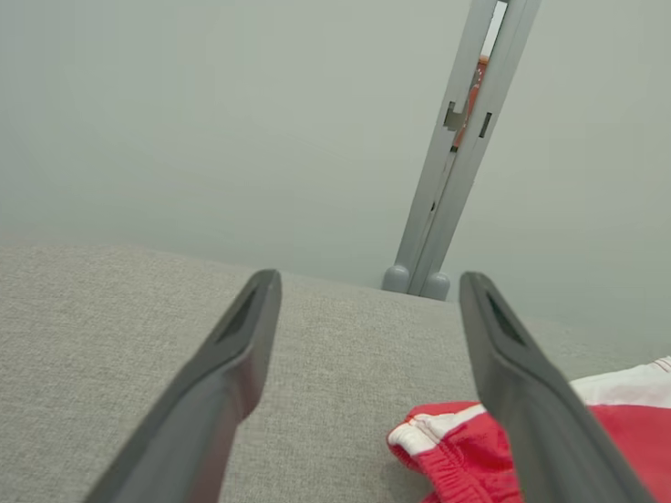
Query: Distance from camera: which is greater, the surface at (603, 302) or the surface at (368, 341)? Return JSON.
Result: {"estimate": "surface at (603, 302)"}
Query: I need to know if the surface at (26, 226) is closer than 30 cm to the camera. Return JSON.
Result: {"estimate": false}
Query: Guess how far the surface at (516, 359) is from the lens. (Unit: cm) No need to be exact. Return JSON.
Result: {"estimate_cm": 8}
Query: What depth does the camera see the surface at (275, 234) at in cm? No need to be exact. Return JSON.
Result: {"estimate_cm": 70}
